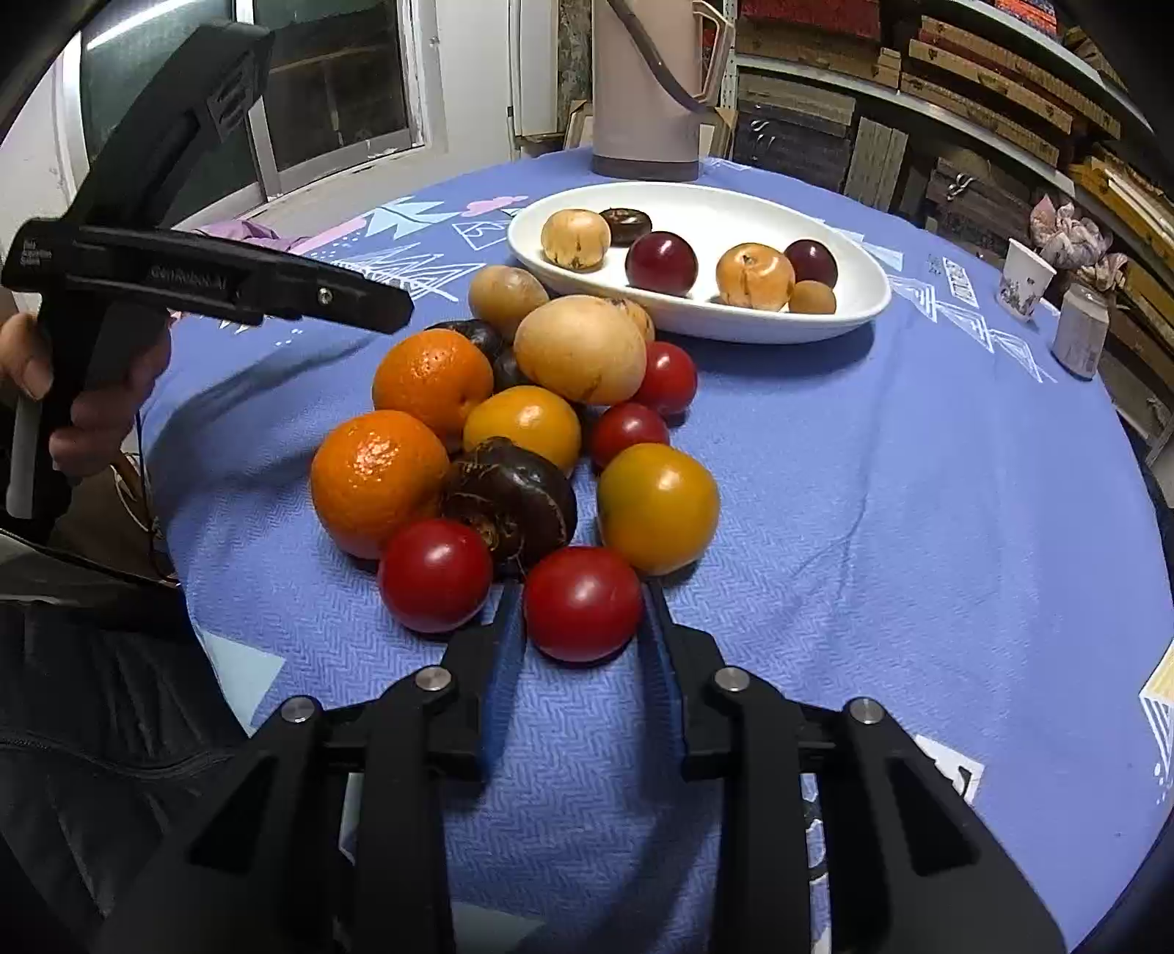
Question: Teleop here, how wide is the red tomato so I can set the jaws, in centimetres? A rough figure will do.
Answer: Roughly 3 centimetres.

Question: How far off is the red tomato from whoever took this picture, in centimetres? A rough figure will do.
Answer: Roughly 10 centimetres.

